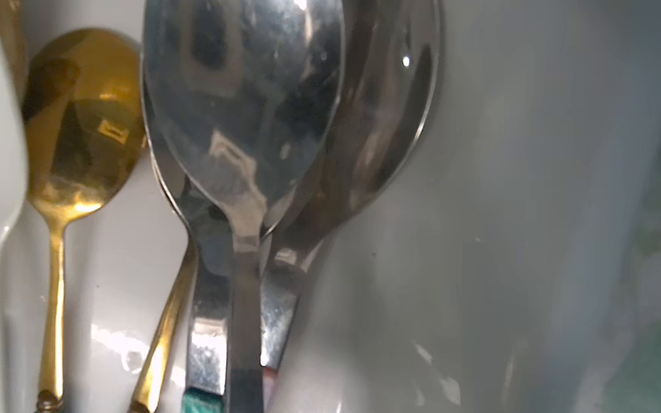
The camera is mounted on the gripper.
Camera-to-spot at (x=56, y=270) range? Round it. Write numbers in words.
Five inches

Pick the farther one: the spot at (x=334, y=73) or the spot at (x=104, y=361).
The spot at (x=104, y=361)

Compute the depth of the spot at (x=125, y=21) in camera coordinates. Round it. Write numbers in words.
Four inches

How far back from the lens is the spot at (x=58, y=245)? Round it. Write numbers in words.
Four inches

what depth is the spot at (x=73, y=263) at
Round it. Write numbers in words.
Five inches

